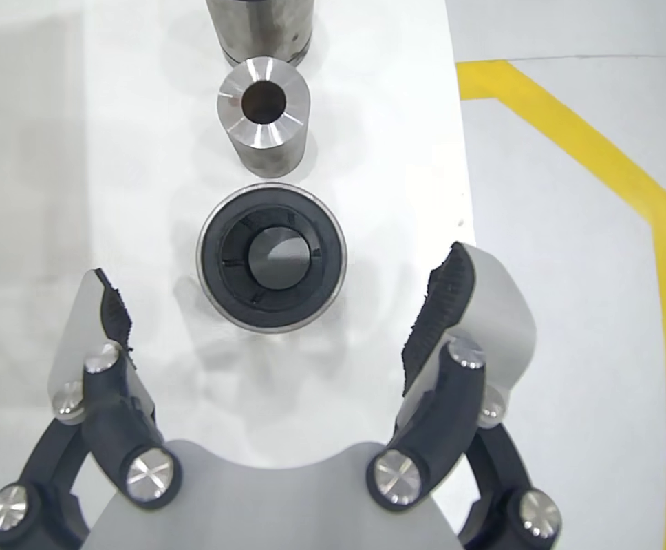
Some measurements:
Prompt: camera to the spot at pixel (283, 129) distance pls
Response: 125 mm.

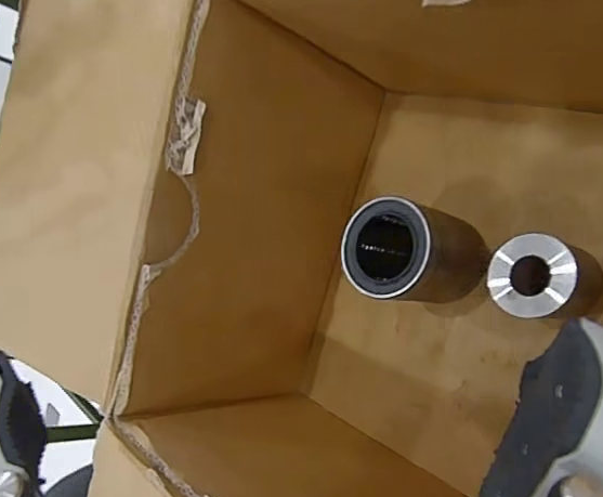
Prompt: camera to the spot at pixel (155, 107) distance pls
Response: 256 mm.

